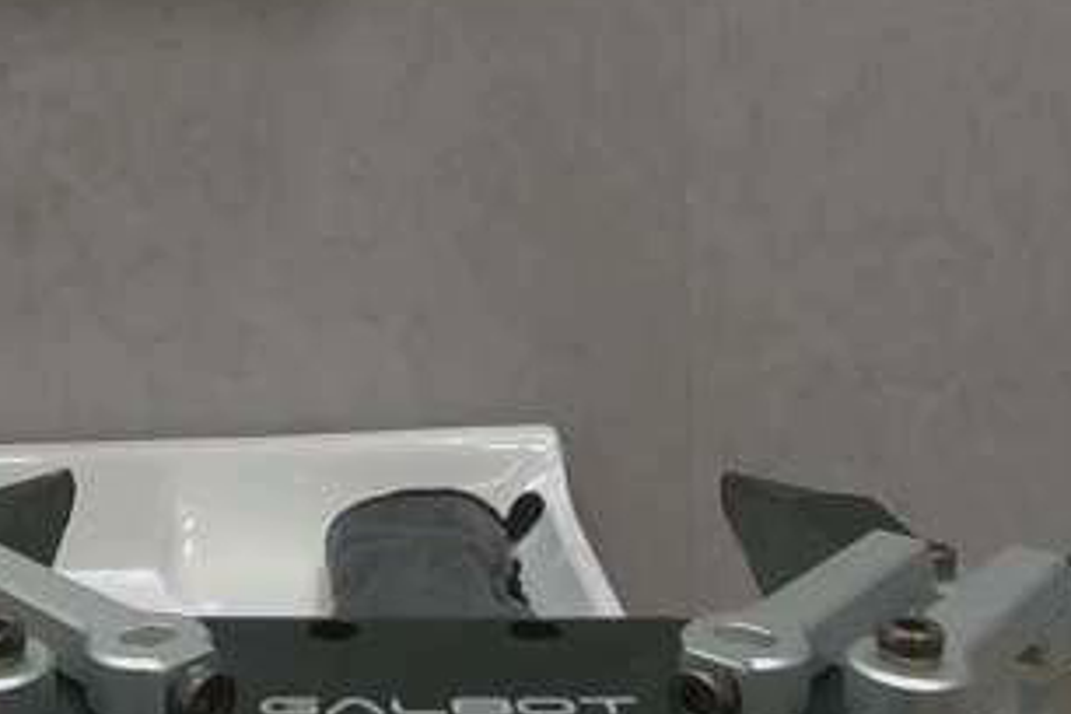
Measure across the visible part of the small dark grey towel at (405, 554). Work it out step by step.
True span ≈ 9.1 cm
Edge pixels: (327, 554), (512, 554)
Span in the image = 512 - 327 = 185 px
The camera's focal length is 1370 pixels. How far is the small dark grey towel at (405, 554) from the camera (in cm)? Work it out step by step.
Distance from the camera = focal length × true span / span in the image = 1370 × 9.1 / 185 = 67.4 cm
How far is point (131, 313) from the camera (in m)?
0.788
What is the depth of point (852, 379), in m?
0.807
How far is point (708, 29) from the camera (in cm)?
78.1
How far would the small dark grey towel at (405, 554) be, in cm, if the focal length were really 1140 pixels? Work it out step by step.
Distance from the camera = focal length × true span / span in the image = 1140 × 9.1 / 185 = 56.1 cm
